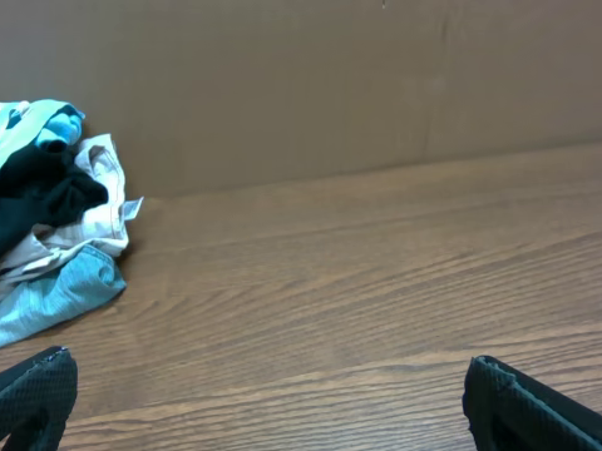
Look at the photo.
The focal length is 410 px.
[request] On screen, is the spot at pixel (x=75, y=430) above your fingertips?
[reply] no
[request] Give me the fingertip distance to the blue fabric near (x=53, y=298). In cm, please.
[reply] 32.5 cm
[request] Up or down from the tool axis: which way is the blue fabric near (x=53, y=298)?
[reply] down
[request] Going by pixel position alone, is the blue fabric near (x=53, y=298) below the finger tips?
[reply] no
